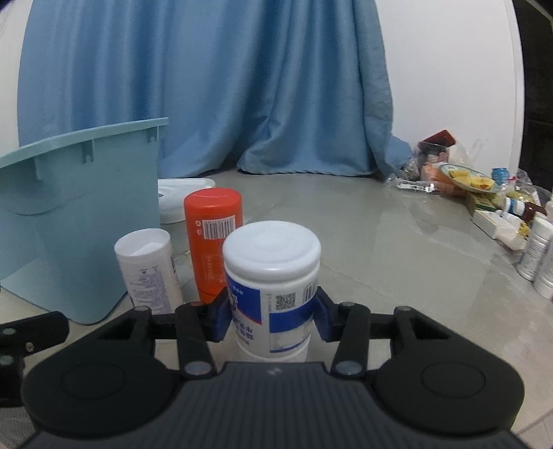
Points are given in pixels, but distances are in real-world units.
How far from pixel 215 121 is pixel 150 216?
0.45 meters

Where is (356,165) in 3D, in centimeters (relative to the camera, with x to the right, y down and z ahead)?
(24.7, -20.4, 73.0)

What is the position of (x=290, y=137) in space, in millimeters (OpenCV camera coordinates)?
(45, -272, 698)

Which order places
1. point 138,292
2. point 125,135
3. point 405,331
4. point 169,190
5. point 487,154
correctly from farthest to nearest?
point 487,154
point 169,190
point 125,135
point 138,292
point 405,331

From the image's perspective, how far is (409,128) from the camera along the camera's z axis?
0.71 metres

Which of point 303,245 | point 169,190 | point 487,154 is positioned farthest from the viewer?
point 487,154

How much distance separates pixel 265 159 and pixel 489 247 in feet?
1.98

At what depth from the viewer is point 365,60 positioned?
563 millimetres

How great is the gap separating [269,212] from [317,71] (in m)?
0.48

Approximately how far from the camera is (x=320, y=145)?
29.03 inches

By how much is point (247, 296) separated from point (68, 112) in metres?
1.03

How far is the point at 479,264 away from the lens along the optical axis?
30.0 cm

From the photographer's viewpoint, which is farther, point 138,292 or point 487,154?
point 487,154

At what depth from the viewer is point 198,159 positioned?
66.7 centimetres

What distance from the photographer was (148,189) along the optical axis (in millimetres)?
275

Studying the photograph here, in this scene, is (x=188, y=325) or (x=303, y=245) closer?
(x=188, y=325)

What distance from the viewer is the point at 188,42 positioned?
59.3cm

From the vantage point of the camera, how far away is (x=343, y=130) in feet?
2.26

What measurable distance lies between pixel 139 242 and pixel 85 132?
0.09 meters

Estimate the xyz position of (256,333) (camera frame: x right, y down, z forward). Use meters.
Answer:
(-0.008, 0.046, 0.112)

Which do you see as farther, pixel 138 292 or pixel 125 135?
pixel 125 135

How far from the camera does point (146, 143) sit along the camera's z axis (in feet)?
0.79

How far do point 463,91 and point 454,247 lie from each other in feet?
2.23
